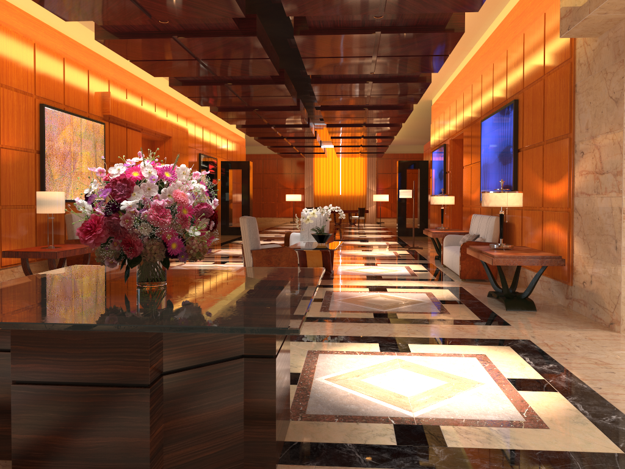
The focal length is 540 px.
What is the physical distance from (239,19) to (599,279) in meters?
5.18

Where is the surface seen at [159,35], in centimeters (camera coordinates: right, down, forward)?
(-200, -233, 709)

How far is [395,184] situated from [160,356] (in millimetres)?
27742

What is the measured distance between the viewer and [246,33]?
700 centimetres

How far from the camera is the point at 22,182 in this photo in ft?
24.8

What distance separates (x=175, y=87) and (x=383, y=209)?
2038 centimetres

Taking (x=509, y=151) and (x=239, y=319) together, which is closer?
(x=239, y=319)

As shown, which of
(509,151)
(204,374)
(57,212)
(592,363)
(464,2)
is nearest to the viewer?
(204,374)

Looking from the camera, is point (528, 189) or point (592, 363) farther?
point (528, 189)

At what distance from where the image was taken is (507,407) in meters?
3.03

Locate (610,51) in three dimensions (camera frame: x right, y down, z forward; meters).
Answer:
(2.73, -1.47, 4.95)

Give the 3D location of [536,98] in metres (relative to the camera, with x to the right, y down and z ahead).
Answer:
(2.82, -1.43, 6.80)

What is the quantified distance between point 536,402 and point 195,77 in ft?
27.0

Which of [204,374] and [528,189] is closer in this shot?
[204,374]

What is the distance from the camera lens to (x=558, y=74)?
609 centimetres

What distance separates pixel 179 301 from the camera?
2.19 meters

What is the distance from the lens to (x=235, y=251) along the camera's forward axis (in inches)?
490

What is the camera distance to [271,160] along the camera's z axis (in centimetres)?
2973

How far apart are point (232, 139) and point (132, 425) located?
63.4 feet

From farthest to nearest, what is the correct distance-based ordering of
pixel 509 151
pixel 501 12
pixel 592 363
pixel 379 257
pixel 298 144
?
pixel 298 144
pixel 379 257
pixel 501 12
pixel 509 151
pixel 592 363

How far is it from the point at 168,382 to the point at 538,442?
1.77 metres

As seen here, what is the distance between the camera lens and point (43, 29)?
809cm

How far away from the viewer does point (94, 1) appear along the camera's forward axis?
5.78 m
